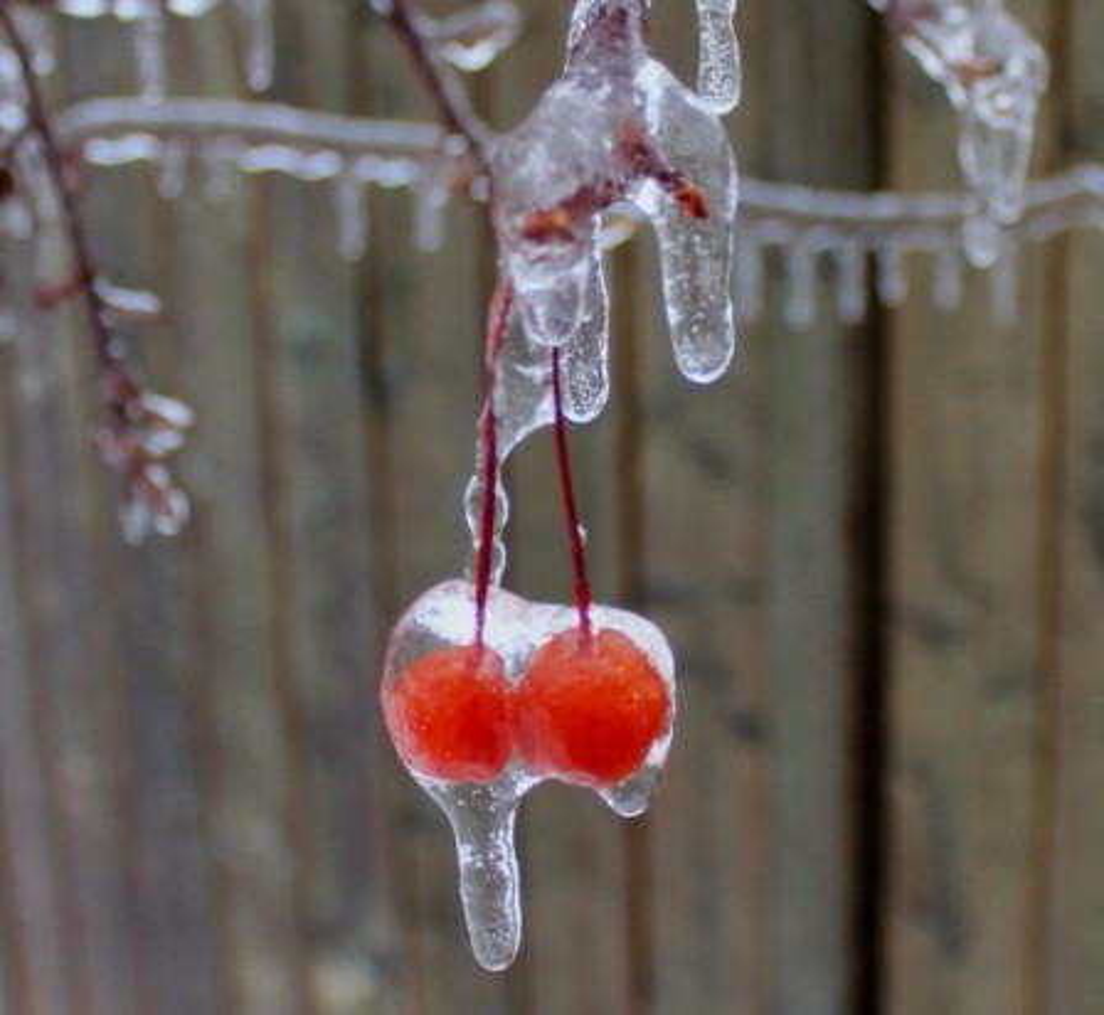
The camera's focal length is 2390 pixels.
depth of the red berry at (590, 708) Around 0.18 m
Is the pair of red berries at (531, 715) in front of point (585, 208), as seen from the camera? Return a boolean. False
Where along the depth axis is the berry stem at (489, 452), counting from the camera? Around 0.17 m
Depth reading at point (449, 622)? Around 0.19 m
